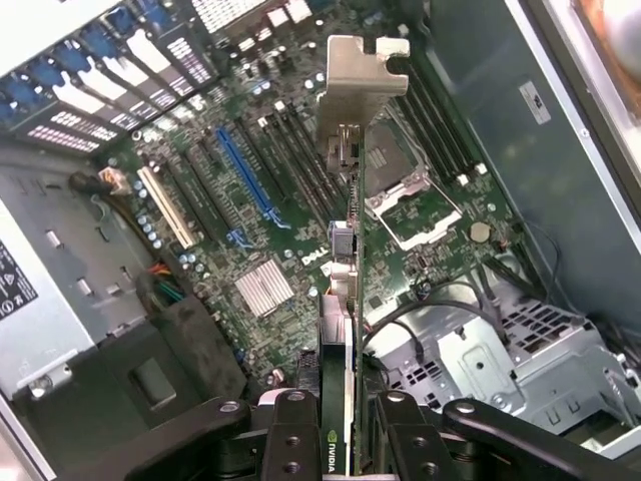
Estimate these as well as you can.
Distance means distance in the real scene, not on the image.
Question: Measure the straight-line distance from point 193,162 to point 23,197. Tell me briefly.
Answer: approx 15.1 cm

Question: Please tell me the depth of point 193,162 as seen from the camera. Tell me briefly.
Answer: That's 38.2 cm.

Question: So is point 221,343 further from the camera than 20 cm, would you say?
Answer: yes

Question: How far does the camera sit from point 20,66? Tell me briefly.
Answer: It's about 23.3 cm away.

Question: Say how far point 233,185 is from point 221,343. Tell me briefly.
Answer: The distance is about 14.9 cm.

